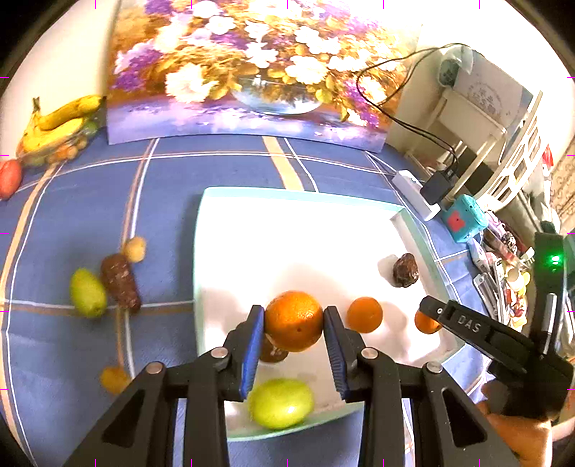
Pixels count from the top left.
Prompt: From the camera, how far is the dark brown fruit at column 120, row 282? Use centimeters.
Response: About 14.4cm.

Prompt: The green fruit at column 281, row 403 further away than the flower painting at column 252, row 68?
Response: No.

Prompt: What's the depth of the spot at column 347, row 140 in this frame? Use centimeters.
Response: About 42.2cm.

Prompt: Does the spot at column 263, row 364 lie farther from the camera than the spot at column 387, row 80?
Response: No.

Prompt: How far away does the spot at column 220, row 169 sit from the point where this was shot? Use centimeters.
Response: About 27.5cm.

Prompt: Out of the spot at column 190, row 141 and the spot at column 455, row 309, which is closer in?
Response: The spot at column 455, row 309.

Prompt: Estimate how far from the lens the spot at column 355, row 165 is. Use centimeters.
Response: About 39.5cm.

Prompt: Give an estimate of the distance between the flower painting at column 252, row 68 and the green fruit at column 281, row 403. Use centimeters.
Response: About 42.7cm.

